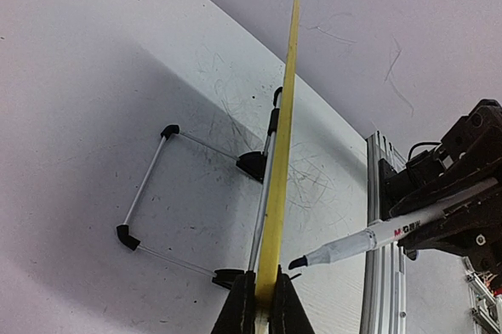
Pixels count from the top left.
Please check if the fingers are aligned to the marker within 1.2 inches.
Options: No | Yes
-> No
